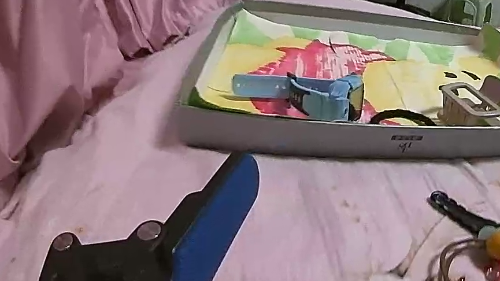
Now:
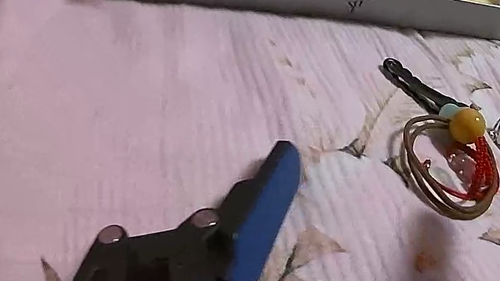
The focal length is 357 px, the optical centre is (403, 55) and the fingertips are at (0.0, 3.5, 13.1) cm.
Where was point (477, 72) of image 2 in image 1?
out of view
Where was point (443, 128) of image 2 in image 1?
[481, 247]
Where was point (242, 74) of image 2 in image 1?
[308, 217]
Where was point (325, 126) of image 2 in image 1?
[375, 255]
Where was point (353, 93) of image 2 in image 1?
[401, 225]
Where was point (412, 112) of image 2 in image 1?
[455, 236]
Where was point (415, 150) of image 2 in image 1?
[450, 271]
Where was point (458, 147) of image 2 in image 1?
[494, 262]
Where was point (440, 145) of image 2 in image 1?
[479, 262]
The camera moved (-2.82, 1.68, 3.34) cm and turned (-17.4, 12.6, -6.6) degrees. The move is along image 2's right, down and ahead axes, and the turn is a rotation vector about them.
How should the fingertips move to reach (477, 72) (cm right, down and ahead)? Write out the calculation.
In image 1: out of view, so can't triangulate
Depth by eye ≈ 25.5 cm
Right of the camera = (x − centre x) × depth ÷ focal length = (477 − 403) × 25.5 ÷ 357 = 5.3 cm
Down from the camera = (y − centre y) × depth ÷ focal length = (72 − 55) × 25.5 ÷ 357 = 1.2 cm
Offset = (right, down, depth) − fingertips = (5.3, 1.2, 25.5) − (0.0, 3.5, 13.1) = (5.3, -2.3, 12.4) cm
Would closing now pinch that exact spot? no
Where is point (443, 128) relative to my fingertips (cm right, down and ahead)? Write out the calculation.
In image 1: (481, 247)
Lens distortion: too large to triangulate
Depth by eye ≈ 17.7 cm
Right of the camera = (x − centre x) × depth ÷ focal length = (443 − 403) × 17.7 ÷ 357 = 2.0 cm
Down from the camera = (y − centre y) × depth ÷ focal length = (128 − 55) × 17.7 ÷ 357 = 3.6 cm
Offset = (right, down, depth) − fingertips = (2.0, 3.6, 17.7) − (0.0, 3.5, 13.1) = (2.0, 0.1, 4.6) cm
Would closing now pinch that exact spot? no
